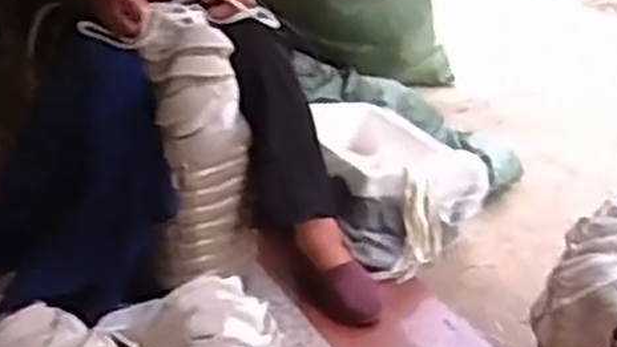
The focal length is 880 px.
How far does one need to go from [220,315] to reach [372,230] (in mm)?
365

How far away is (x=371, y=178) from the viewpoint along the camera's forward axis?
4.899 feet

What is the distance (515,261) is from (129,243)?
0.653m

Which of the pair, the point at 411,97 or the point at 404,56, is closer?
the point at 411,97

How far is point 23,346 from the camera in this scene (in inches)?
47.28

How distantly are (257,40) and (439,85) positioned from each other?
1.109m

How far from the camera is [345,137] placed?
1791 millimetres

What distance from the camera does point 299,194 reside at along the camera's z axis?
1.459 meters

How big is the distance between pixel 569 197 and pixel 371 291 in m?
0.632

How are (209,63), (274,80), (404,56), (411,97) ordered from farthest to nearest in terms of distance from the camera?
(404,56), (411,97), (274,80), (209,63)

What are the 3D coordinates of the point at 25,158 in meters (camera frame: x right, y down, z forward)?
(-0.451, -0.025, 1.485)

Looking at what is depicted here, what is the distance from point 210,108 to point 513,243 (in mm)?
680

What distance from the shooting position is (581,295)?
102.3 centimetres

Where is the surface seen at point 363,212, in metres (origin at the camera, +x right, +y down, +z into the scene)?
(0.096, 0.065, 1.497)

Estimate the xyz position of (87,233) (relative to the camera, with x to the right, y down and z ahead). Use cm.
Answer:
(-34.5, 9.3, 144.8)

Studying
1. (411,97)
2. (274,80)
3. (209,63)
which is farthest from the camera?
(411,97)

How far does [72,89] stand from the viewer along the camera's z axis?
4.615ft

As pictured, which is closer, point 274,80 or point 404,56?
point 274,80

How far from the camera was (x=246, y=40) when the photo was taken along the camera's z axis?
1.390m

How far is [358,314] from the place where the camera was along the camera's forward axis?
1438 mm

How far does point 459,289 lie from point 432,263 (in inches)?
2.83

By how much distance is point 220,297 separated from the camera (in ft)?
4.190

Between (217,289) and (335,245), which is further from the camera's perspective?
(335,245)
